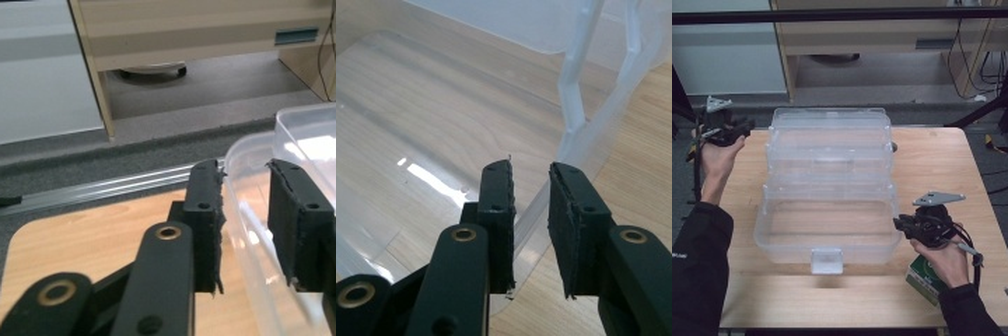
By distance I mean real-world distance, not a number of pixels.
How distant is pixel (20, 14) from pixel (70, 105)? Tell me briefly.
It comes to 1.2 ft.
Pixel (241, 133) is how far from the camera? Tell me briefly.
Roughly 4.6 ft.
What's the camera depth reading for pixel (70, 105)? Tell me briefly.
Its depth is about 4.3 ft.
Compute the depth of pixel (126, 35) in camera coordinates. Tell me briefly.
It's 3.8 ft away.
From this vantage point, how far off is pixel (145, 109)? Tell me briefly.
Around 5.3 ft.
